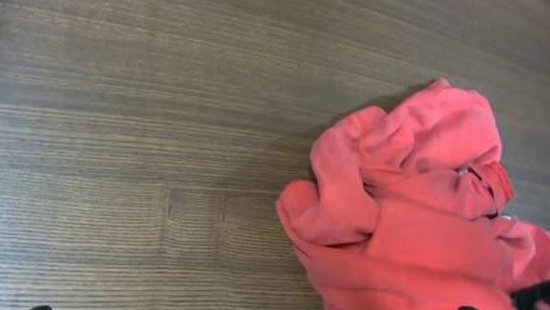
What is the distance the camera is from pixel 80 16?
0.27 meters

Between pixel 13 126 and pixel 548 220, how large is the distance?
17.99 inches

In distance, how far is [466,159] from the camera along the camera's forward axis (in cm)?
31.9

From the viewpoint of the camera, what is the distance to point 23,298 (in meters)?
0.21

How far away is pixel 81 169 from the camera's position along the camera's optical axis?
0.24 metres

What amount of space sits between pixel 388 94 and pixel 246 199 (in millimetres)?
165

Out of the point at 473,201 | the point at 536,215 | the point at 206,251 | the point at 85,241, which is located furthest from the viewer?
the point at 536,215

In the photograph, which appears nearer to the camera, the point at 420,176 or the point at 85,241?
the point at 85,241

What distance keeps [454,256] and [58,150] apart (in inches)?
9.75

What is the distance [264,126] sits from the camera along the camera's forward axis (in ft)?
0.99

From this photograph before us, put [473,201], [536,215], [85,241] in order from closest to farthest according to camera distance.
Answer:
[85,241] → [473,201] → [536,215]

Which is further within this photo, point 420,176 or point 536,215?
point 536,215

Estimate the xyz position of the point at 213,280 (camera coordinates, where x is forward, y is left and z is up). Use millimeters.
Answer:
(253, 40, -80)

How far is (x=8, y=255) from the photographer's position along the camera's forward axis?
0.21 m

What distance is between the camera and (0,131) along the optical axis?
0.23 m

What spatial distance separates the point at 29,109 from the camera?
0.24 m

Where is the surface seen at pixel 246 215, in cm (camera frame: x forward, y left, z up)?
(27.5, 1.9, -4.2)

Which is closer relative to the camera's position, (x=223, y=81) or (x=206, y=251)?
(x=206, y=251)

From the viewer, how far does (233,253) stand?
0.26 metres

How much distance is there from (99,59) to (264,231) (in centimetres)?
15.8

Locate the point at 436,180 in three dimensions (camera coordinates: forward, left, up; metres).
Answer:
(0.276, -0.108, -0.018)

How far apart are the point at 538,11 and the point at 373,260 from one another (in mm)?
421

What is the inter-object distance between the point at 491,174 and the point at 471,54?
6.66 inches
